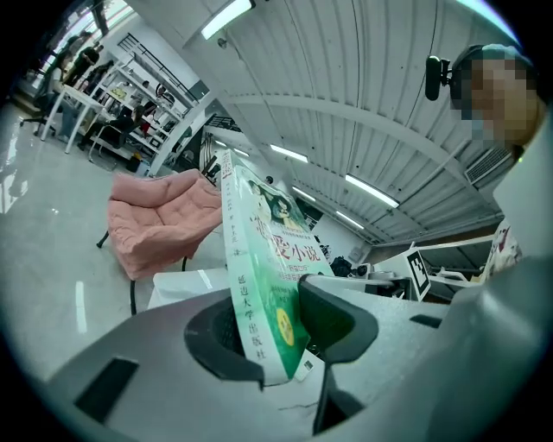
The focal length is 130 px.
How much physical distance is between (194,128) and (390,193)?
6594mm

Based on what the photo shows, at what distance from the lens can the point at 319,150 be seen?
9.733 feet

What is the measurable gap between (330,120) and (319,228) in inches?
165.54

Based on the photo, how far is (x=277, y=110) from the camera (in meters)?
2.433

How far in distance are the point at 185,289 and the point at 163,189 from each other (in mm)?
773

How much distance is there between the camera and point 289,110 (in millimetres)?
2270

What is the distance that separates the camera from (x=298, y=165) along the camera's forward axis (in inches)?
172.56

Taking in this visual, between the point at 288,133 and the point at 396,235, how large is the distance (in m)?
4.829

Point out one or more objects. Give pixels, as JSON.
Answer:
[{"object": "book", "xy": [258, 286]}]

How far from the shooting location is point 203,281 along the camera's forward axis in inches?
24.32

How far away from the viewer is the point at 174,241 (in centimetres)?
53.5

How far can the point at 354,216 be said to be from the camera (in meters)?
4.749

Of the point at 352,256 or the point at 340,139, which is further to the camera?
the point at 352,256

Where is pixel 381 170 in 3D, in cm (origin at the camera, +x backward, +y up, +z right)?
(-207.9, 96.7, 204.8)

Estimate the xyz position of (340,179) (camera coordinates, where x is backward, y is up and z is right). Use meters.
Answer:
(-3.489, 1.149, 1.819)

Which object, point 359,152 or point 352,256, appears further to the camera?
point 352,256

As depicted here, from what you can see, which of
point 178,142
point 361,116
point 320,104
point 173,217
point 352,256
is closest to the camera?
point 173,217

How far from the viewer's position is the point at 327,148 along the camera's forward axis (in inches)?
106.58
